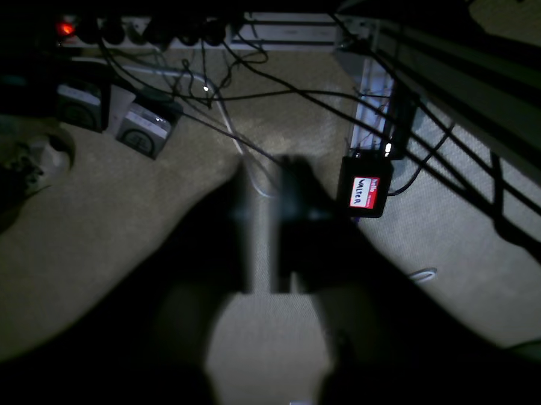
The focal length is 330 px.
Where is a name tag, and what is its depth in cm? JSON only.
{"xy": [364, 189], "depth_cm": 67.8}
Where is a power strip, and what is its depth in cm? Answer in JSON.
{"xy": [65, 28], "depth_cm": 52.9}
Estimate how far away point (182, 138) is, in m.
0.755
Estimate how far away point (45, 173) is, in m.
0.759
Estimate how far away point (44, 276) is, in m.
1.012
